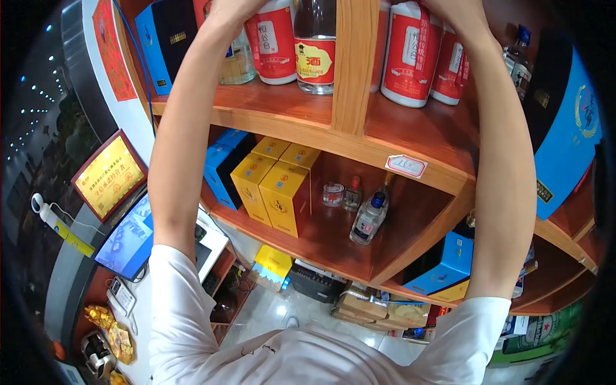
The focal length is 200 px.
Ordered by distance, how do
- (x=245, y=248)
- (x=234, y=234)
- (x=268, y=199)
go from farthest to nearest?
(x=245, y=248) > (x=234, y=234) > (x=268, y=199)

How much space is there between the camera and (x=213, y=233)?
890 mm

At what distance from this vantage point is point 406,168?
7.50 inches

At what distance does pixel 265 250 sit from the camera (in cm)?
132.1

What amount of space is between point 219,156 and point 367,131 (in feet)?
1.62

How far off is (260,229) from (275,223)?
4.03 inches

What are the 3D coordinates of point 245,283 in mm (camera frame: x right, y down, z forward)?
(-492, 747, 1419)

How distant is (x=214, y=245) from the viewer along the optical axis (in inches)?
33.69

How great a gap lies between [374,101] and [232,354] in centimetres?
40.4

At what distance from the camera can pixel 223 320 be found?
3.792ft

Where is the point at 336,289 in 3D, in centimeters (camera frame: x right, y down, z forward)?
(17.1, 56.1, 101.1)

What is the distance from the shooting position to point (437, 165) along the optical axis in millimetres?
170

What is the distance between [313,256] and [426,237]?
1.372 feet

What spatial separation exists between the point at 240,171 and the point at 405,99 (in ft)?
1.43

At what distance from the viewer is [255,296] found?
1.51 meters

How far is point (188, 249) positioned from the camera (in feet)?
0.69

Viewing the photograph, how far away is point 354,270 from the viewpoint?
22.30 inches

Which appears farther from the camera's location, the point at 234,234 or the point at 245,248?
the point at 245,248

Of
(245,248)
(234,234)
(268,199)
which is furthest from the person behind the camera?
(245,248)

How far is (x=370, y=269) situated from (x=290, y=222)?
29.5cm

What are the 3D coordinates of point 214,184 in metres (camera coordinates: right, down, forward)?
(-0.307, -0.021, 0.615)

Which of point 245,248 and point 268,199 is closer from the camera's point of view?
point 268,199
